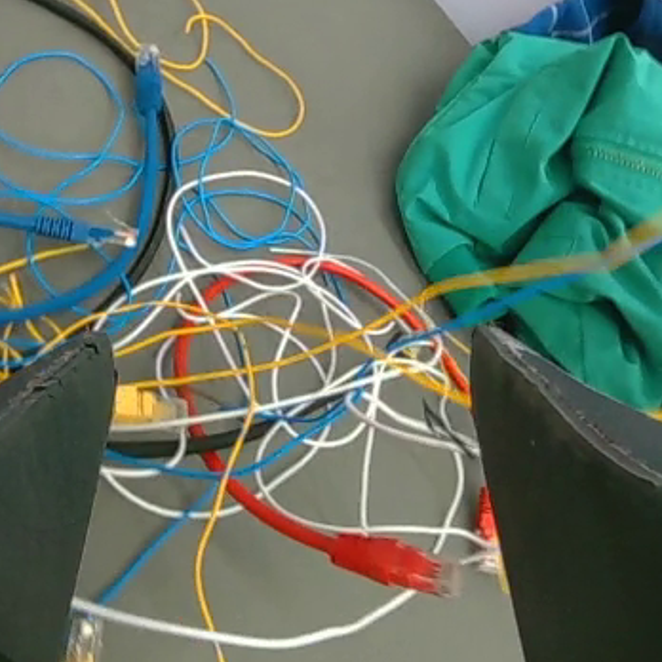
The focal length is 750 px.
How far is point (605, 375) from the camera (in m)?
0.44
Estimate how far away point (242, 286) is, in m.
0.38
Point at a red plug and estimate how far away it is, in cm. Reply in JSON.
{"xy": [385, 560], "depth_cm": 24.5}
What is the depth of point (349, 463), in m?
0.37
